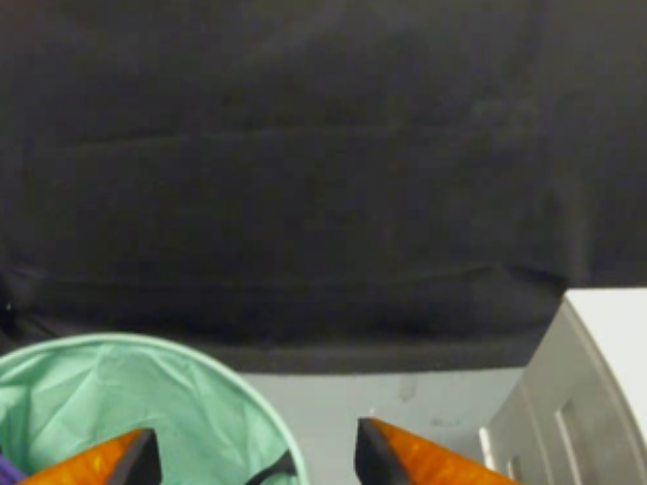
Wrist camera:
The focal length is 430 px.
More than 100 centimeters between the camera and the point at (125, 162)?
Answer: No.
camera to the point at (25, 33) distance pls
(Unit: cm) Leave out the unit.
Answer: 46.9
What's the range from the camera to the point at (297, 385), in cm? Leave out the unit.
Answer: 100.1
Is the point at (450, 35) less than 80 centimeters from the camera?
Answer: Yes.
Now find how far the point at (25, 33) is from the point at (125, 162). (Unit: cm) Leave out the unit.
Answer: 33.0
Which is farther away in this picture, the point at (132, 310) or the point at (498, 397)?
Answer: point at (498, 397)
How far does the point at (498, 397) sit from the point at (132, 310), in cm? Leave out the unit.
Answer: 99.9
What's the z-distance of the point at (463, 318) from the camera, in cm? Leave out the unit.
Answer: 100.4
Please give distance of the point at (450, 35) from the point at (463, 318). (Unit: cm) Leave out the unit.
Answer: 73.5
